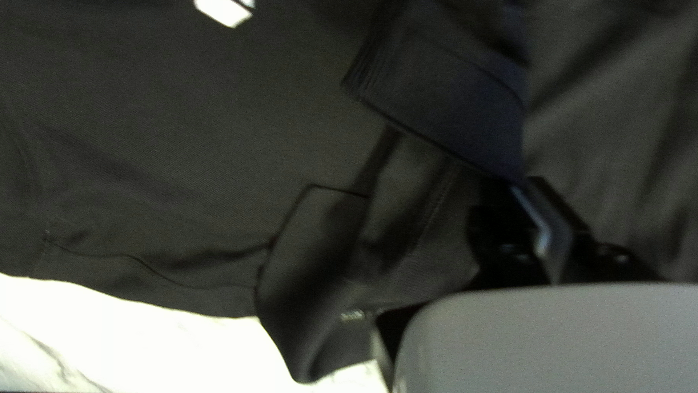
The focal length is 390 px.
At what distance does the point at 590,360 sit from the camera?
0.063m

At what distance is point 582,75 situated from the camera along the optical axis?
0.485ft

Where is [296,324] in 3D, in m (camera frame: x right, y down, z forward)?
(-0.030, 0.067, 0.222)

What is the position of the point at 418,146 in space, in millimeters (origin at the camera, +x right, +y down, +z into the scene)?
(29, -26, 169)

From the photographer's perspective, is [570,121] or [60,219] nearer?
[570,121]

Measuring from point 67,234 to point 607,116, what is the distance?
258mm

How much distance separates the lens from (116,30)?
0.139 m

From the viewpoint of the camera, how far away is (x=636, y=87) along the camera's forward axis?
0.496 ft

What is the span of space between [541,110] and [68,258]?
0.245 m

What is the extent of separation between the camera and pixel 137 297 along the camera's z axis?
236 mm

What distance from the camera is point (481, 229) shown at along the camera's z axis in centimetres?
13.1

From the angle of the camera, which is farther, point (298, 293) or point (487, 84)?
point (298, 293)

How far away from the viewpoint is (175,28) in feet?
0.454

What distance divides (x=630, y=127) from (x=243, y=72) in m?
0.157

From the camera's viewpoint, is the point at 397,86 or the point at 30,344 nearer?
the point at 397,86

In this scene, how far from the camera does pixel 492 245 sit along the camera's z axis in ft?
0.388

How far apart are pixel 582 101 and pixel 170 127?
16.5 cm

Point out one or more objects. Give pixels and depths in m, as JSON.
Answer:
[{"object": "cuff", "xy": [444, 109], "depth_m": 0.151}]
